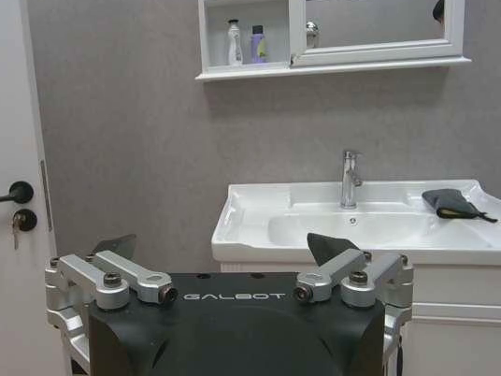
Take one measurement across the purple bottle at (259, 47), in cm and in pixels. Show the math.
Actual size ≈ 11.6 cm
Edge pixels: (259, 25), (259, 63)
Size in pixels = 63 - 25 = 38 px
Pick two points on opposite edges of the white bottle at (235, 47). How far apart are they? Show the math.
Actual size ≈ 14.5 cm
Edge pixels: (235, 20), (235, 65)
Size in pixels = 65 - 20 = 45 px
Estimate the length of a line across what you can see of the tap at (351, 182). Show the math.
Actual size ≈ 18.9 cm
Edge pixels: (350, 209), (353, 151)
Size in pixels = √((353 - 350)² + (209 - 151)²) = 58 px
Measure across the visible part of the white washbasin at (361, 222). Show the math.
Actual size ≈ 73.2 cm
Edge pixels: (218, 222), (489, 222)
Size in pixels = 489 - 218 = 271 px
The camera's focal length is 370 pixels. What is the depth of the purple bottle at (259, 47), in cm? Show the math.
Depth = focal length × actual size / size in pixels = 370 × 11.6 / 38 = 112.9 cm
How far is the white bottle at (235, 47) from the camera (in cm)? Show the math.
Depth = focal length × actual size / size in pixels = 370 × 14.5 / 45 = 119.2 cm
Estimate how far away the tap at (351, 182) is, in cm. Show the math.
Depth = focal length × actual size / size in pixels = 370 × 18.9 / 58 = 120.6 cm
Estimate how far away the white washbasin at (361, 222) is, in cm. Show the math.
Depth = focal length × actual size / size in pixels = 370 × 73.2 / 271 = 99.9 cm
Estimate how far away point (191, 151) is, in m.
1.30
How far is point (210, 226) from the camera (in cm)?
134.1
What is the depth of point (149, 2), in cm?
124.2
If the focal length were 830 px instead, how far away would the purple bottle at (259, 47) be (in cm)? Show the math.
Depth = focal length × actual size / size in pixels = 830 × 11.6 / 38 = 253.4 cm
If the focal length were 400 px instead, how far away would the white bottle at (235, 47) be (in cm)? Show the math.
Depth = focal length × actual size / size in pixels = 400 × 14.5 / 45 = 128.9 cm
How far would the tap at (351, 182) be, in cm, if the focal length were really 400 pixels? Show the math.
Depth = focal length × actual size / size in pixels = 400 × 18.9 / 58 = 130.3 cm
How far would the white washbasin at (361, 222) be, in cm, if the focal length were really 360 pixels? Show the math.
Depth = focal length × actual size / size in pixels = 360 × 73.2 / 271 = 97.2 cm
